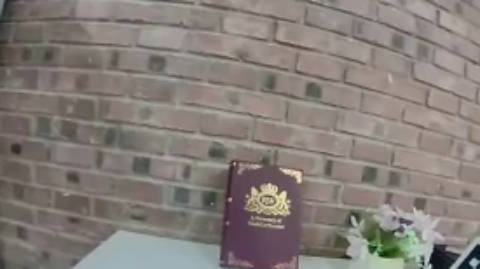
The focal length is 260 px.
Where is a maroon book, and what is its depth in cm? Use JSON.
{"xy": [264, 210], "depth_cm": 54.2}
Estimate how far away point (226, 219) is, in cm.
52.3
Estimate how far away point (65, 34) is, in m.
0.495
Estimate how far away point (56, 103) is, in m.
0.521
